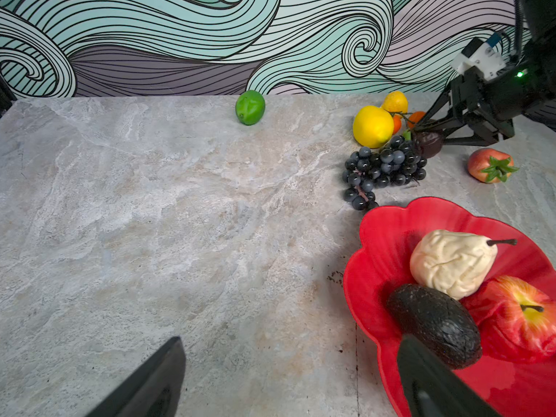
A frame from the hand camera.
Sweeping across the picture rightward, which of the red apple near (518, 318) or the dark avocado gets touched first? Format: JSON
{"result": "the dark avocado"}
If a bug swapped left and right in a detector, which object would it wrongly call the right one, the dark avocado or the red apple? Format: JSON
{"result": "the dark avocado"}
